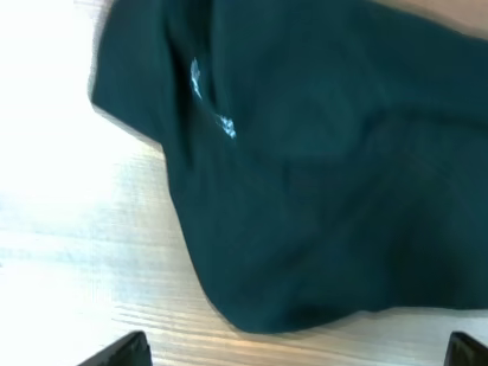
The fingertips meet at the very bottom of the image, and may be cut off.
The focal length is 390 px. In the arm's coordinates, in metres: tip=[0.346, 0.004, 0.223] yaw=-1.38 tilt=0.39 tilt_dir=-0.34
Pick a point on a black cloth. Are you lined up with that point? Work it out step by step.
Black cloth: at (402, 175)
Going straight down, the gripper lands at: (243, 222)
Offset right in the picture: about 0.142 m
Offset up in the picture: about 0.040 m
Picture right, in the arm's axes = (cos(yaw), sin(yaw)) = (cos(-1.38), sin(-1.38)) = (0.190, -0.982)
Picture up, in the arm's axes = (-sin(yaw), cos(yaw)) = (0.982, 0.190)
Move = offset right * picture right + offset up * picture up = 0.142 * (0.190, -0.982) + 0.040 * (0.982, 0.190) = (0.066, -0.132) m
New position = tip + move = (0.346, 0.004) + (0.066, -0.132) = (0.412, -0.128) m
Length of the move = sqrt(0.066^2 + (-0.132)^2) = 0.148 m
Lined up (within 0.02 m)? 0.148 >= 0.02, so no
